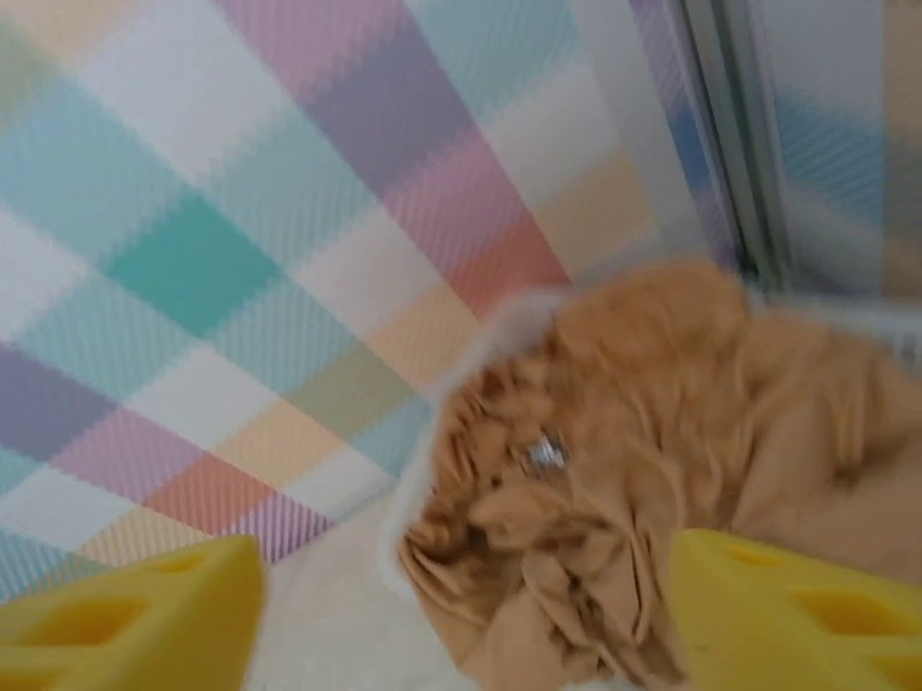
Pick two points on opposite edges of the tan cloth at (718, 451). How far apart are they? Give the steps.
Actual size ≈ 32.4 cm
Edge pixels: (414, 583), (903, 372)
Apparent size = √((903 - 414)² + (583 - 372)²) = 533 px
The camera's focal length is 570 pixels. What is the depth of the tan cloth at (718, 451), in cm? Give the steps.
Distance = focal length · actual size / apparent size = 570 · 32.4 / 533 = 34.6 cm
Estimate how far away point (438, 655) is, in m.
0.460
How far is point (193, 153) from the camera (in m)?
0.352
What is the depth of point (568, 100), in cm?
40.8
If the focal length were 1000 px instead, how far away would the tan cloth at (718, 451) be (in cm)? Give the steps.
Distance = focal length · actual size / apparent size = 1000 · 32.4 / 533 = 60.8 cm
